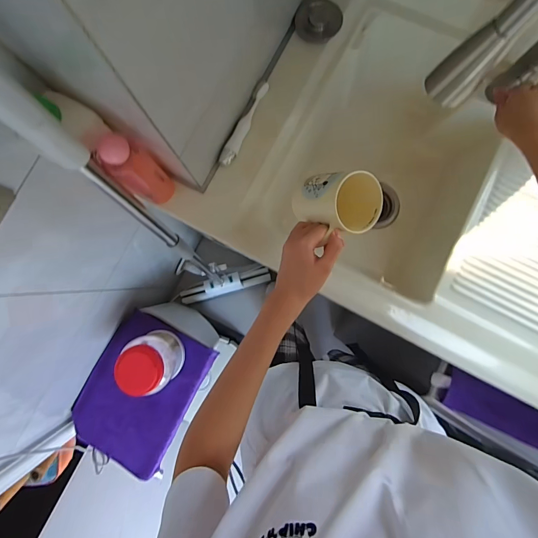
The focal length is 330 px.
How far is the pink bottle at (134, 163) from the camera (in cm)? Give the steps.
Endpoints: (102, 135), (168, 201)
Real span ≈ 13.8 cm
Apparent span = √((168 - 102)² + (201 - 135)²) = 93 px
Distance = focal length × real span / apparent span = 330 × 13.8 / 93 = 49.0 cm
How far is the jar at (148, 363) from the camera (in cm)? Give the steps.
Endpoints: (114, 363), (183, 363)
Real span ≈ 18.8 cm
Apparent span = 183 - 114 = 69 px
Distance = focal length × real span / apparent span = 330 × 18.8 / 69 = 89.9 cm
